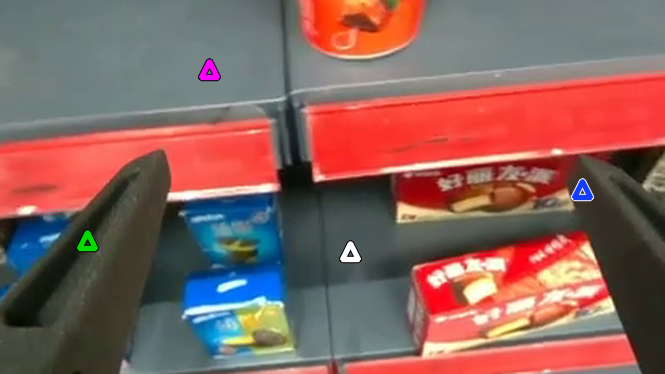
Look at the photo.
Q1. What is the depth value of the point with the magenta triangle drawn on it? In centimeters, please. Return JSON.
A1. {"answer_cm": 29.3}

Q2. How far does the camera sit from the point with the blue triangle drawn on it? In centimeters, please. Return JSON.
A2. {"answer_cm": 11.9}

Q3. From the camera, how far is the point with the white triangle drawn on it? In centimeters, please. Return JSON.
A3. {"answer_cm": 66.8}

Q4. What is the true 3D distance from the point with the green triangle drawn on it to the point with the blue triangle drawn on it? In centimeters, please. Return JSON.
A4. {"answer_cm": 10.4}

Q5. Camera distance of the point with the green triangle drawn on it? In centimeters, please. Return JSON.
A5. {"answer_cm": 9.2}

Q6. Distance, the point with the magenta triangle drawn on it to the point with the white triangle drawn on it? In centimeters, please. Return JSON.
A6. {"answer_cm": 41.3}

